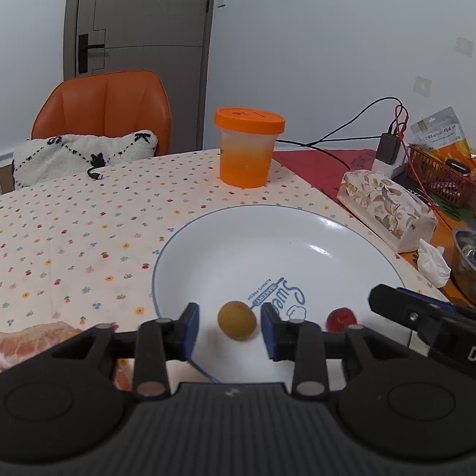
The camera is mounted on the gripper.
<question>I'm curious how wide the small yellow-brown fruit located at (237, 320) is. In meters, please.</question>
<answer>About 0.030 meters.</answer>
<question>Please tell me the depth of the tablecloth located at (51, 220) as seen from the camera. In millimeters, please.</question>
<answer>About 292 millimeters.</answer>
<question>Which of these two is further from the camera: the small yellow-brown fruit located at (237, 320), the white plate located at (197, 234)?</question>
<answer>The white plate.</answer>
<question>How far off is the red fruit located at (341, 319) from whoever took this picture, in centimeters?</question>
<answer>About 18.7 centimeters.</answer>
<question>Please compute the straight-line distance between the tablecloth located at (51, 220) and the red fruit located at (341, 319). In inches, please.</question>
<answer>About 13.4 inches.</answer>
